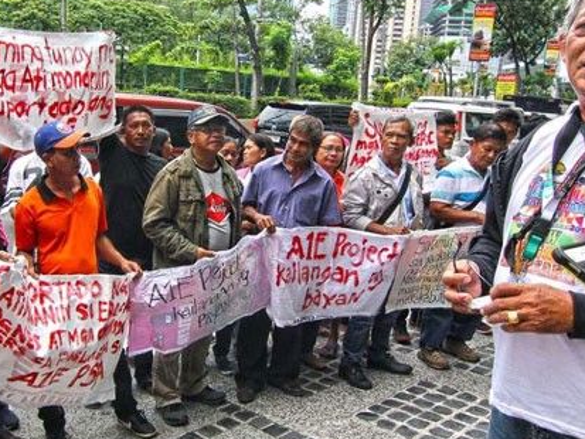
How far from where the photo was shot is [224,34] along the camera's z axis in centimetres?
4065

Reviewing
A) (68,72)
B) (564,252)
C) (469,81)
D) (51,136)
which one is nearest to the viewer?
(564,252)

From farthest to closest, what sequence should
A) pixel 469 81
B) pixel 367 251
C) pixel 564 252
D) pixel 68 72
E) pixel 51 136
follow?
pixel 469 81, pixel 367 251, pixel 68 72, pixel 51 136, pixel 564 252

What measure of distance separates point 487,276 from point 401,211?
3.12m

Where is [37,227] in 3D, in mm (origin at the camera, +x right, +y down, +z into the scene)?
(-1404, 45, 3267)

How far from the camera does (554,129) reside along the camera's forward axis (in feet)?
6.49

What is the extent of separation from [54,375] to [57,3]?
35276mm

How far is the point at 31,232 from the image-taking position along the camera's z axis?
3.26 meters

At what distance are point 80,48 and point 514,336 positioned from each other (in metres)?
3.34

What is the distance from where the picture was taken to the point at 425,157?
22.4ft

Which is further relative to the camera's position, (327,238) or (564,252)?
(327,238)

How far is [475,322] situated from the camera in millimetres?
5643

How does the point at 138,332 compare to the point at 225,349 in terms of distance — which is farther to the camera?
the point at 225,349

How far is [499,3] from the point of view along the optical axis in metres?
37.5

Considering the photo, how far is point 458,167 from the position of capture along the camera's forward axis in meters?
5.33

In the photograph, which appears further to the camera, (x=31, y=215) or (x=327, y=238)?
(x=327, y=238)

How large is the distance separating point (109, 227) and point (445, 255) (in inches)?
108

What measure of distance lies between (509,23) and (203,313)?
127 ft

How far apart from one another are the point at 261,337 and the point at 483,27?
29.5 meters

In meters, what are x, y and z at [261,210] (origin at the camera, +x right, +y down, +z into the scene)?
(-0.24, -0.07, 4.62)

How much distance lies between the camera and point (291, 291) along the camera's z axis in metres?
4.50

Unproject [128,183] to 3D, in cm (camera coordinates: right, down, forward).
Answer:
(-112, -25, 411)

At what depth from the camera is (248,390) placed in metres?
4.35
